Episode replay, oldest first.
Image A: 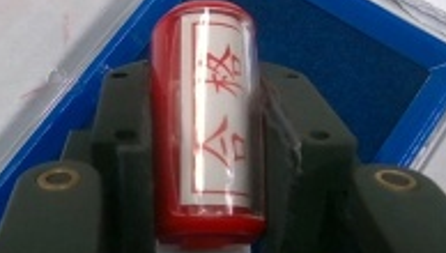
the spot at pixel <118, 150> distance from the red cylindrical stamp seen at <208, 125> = 2.3 cm.
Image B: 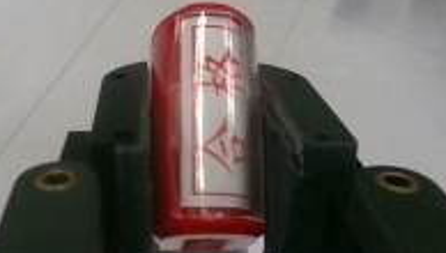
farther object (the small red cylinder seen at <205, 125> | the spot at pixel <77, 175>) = The small red cylinder seen at <205, 125>.
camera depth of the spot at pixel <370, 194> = 7.8 cm.
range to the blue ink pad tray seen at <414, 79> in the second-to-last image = 13.5 cm.
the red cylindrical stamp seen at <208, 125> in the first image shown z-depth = 9.8 cm.
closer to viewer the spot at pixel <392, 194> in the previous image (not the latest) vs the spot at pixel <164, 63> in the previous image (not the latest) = The spot at pixel <392, 194> in the previous image (not the latest).
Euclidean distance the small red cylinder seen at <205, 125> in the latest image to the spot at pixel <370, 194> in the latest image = 3.5 cm.
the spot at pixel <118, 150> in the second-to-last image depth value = 8.0 cm.
